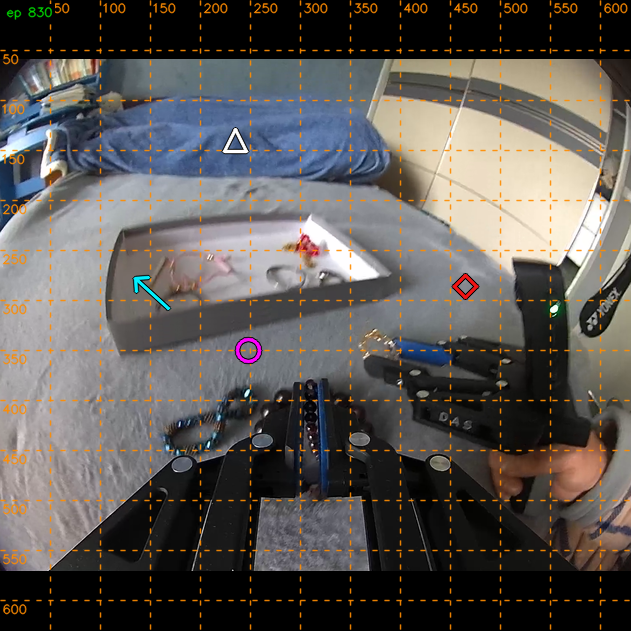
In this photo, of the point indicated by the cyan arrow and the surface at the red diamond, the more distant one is the surface at the red diamond.
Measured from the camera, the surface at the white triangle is 0.73 metres away.
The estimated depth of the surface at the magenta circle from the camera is 0.21 metres.
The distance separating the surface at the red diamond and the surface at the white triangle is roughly 0.85 metres.
